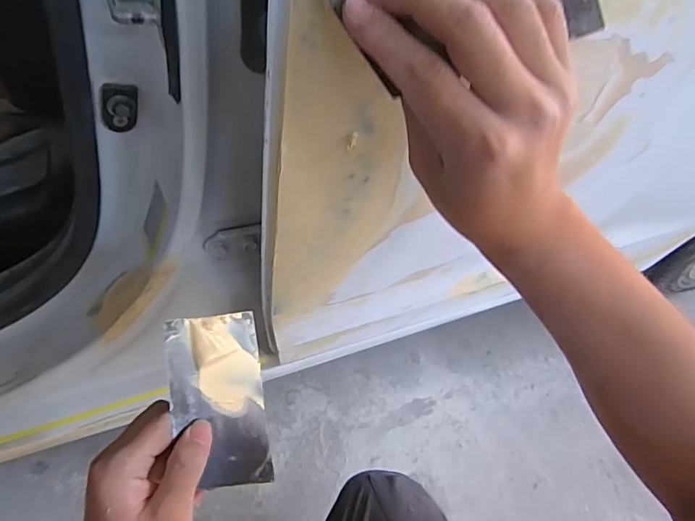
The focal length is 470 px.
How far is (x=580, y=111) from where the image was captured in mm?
353

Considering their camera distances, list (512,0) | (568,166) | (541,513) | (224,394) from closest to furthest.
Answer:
(512,0) < (224,394) < (568,166) < (541,513)

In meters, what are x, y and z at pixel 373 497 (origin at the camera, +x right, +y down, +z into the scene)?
(0.034, 0.314, 0.621)

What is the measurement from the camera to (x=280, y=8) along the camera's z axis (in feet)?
0.732

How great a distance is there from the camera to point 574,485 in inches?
33.33

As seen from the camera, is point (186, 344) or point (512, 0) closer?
point (512, 0)

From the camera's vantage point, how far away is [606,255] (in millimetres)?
263

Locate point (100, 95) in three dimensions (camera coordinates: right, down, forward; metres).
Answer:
(-0.191, -0.128, 0.362)

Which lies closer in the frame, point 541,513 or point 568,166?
point 568,166

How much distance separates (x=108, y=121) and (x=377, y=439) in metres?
0.711

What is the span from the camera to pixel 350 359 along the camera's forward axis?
94.3 centimetres

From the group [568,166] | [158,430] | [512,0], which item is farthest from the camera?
[568,166]

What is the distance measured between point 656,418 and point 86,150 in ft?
1.505

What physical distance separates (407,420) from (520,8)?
820 millimetres

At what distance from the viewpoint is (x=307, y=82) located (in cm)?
25.1

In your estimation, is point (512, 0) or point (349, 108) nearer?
point (512, 0)

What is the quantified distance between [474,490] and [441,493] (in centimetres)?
6.0

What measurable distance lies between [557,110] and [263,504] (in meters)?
0.795

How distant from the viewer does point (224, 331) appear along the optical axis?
34.2 cm

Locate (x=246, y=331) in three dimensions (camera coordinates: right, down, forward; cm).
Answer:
(-7.7, 5.5, 35.9)

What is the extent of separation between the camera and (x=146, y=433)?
0.975 feet

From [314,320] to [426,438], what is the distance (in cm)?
47.6

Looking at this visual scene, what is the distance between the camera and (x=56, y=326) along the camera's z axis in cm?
53.7
